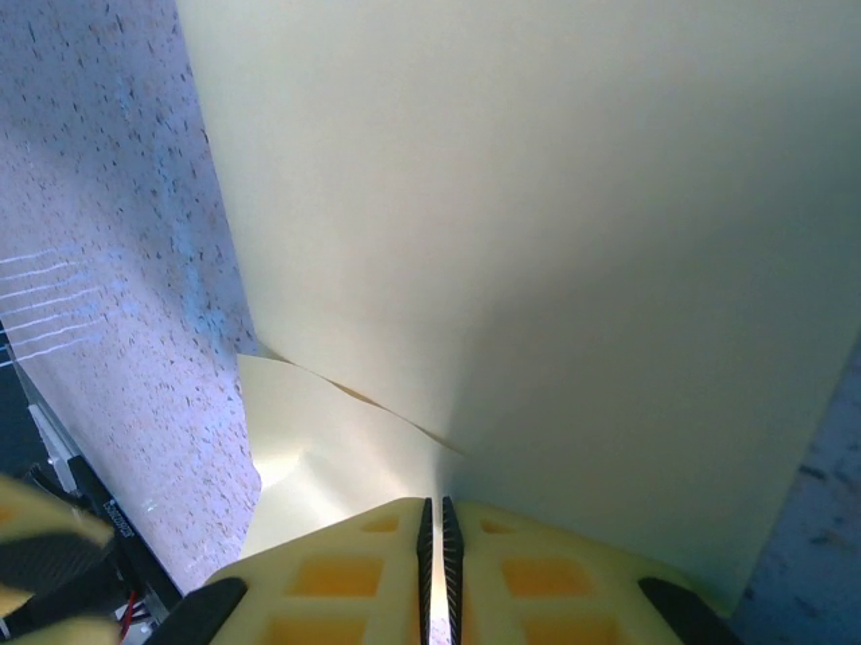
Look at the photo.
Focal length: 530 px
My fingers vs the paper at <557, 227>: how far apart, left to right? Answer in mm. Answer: 13 mm to the right.
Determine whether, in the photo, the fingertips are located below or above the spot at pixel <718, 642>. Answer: Above.
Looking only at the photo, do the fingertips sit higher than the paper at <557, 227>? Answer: No.
